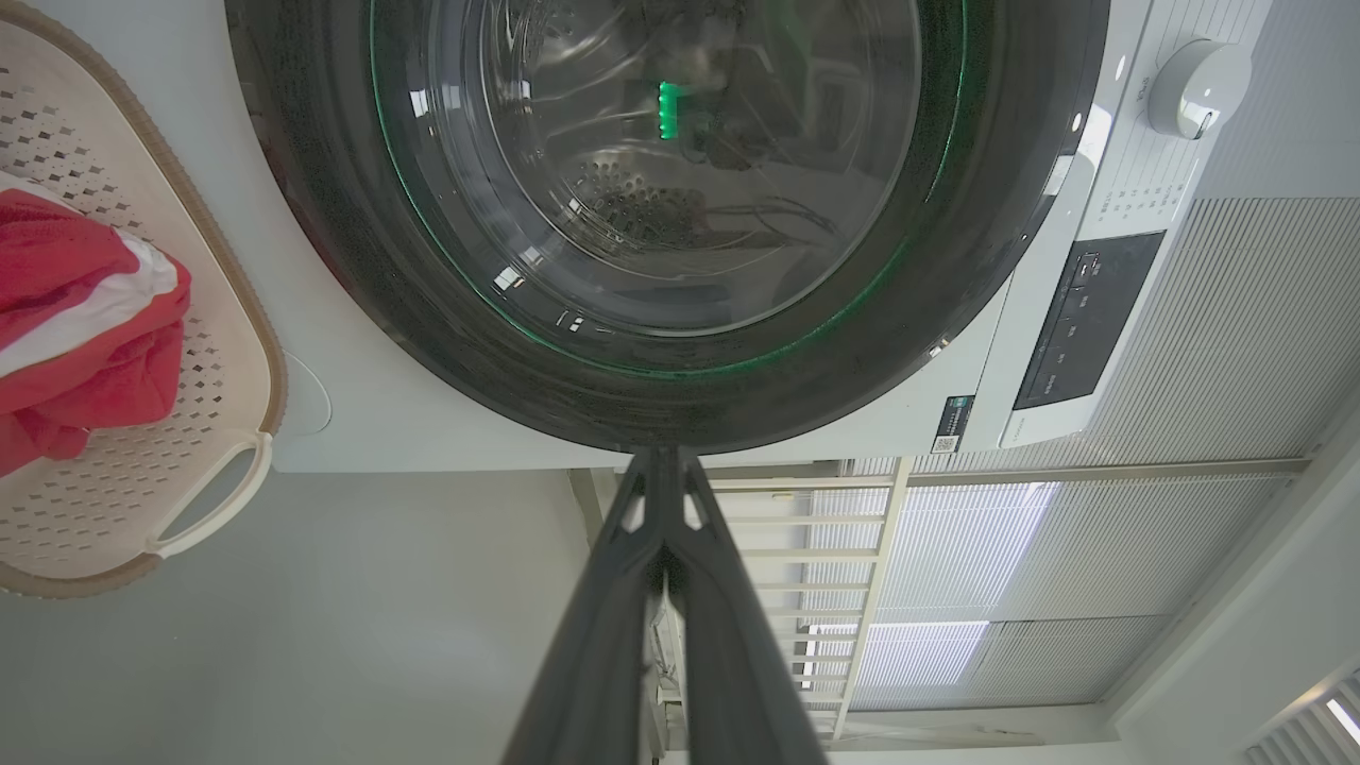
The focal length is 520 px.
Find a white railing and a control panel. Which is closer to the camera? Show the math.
White railing: pixel (829, 551), depth ≈ 185.4 cm
Control panel: pixel (1084, 319), depth ≈ 42.9 cm
Comparison: 42.9 < 185.4
Answer: control panel
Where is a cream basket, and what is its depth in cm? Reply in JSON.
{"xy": [128, 499], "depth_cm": 33.0}
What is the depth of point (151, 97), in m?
0.314
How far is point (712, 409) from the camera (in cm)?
40.1
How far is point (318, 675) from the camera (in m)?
0.607
